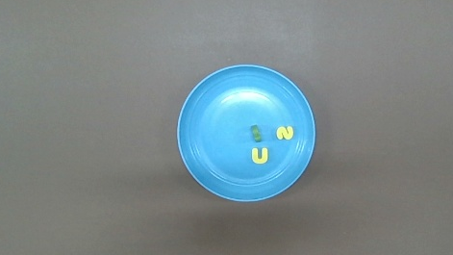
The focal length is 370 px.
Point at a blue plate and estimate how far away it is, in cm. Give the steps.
Location: (247, 121)
Opposite edges: (177, 133), (314, 133)
Size in pixels = 314 - 177 = 137 px
Real size ≈ 19.7 cm
Depth = focal length · real size / size in pixels = 370 · 19.7 / 137 = 53.2 cm
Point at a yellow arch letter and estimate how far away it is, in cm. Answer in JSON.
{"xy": [258, 160], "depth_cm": 55.2}
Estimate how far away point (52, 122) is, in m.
0.547
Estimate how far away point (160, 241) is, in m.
0.572
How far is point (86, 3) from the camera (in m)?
0.528
